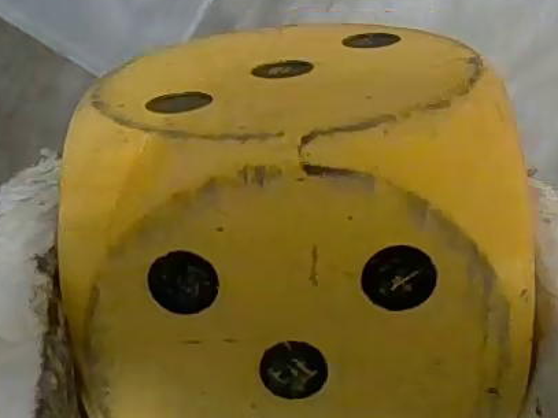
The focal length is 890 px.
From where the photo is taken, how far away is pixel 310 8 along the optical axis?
1.564ft

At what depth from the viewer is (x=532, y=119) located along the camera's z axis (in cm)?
50.1

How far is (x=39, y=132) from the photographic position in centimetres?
51.0

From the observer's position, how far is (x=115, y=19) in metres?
0.477

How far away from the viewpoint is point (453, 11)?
18.74 inches

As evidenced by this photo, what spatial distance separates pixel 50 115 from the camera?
50.5 centimetres

